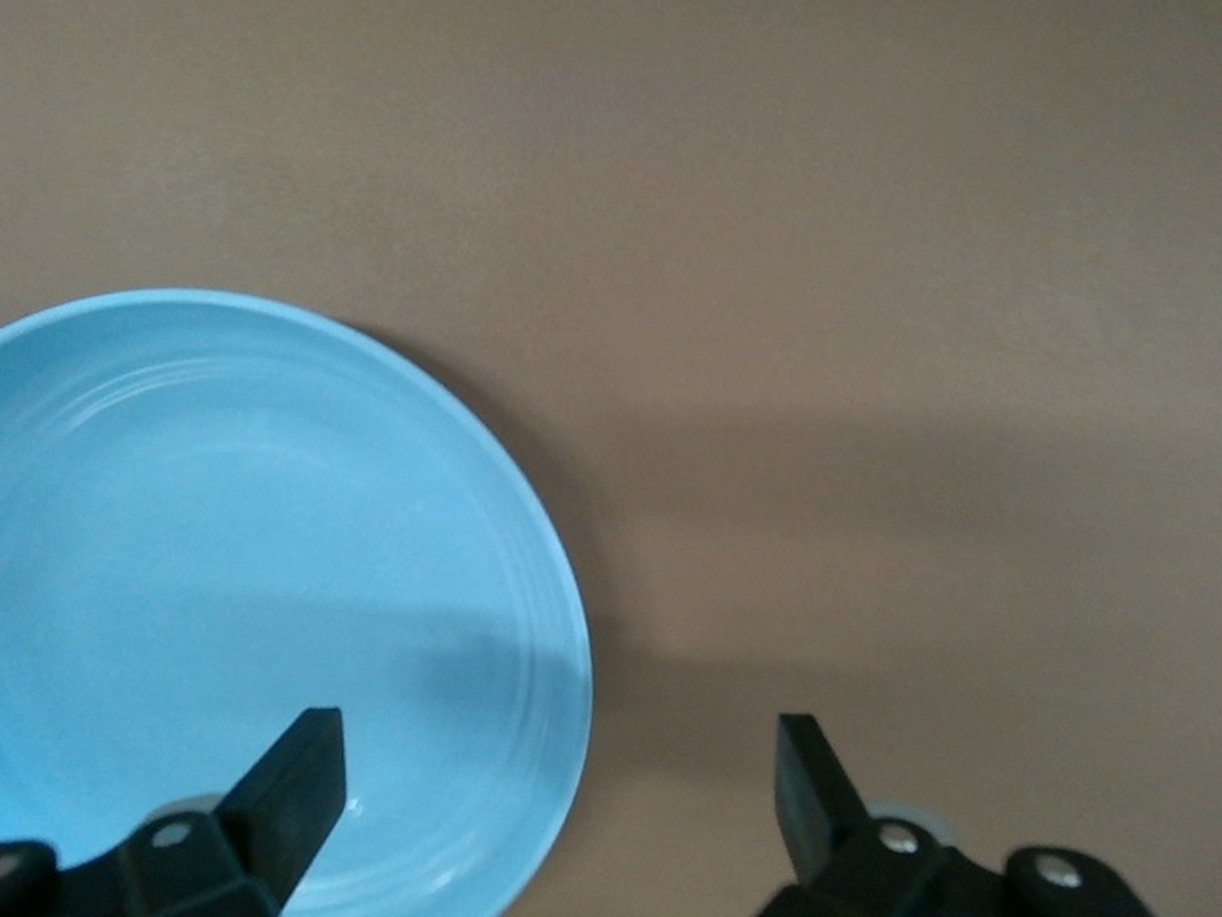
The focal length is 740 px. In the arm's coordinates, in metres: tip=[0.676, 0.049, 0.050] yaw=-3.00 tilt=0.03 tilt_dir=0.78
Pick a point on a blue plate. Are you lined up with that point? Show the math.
Blue plate: pixel (260, 524)
Spot straight below the gripper: (576, 669)
Error right in the image ~ -0.088 m
Error up in the image ~ 0.038 m
Image right, in the arm's axes = (cos(yaw), sin(yaw)) = (cos(-3.00), sin(-3.00)) = (-0.990, -0.141)
Image up, in the arm's axes = (-sin(yaw), cos(yaw)) = (0.141, -0.990)
Move = error right * image right + error up * image up = -0.088 * (-0.990, -0.141) + 0.038 * (0.141, -0.990) = (0.092, -0.025) m
Target = tip + move = (0.676, 0.049) + (0.092, -0.025) = (0.768, 0.024) m
Distance to move = sqrt(0.092**2 + (-0.025)**2) = 0.095 m
Lined up (within 0.02 m)? 0.095 >= 0.02, so no
